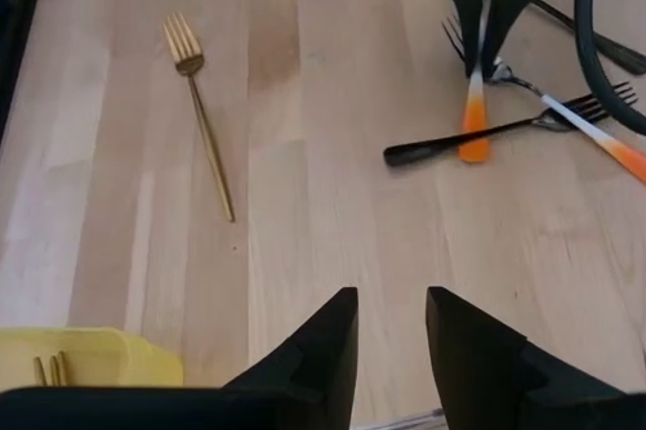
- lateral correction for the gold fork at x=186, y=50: left
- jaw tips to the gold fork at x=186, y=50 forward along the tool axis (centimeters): 32.1
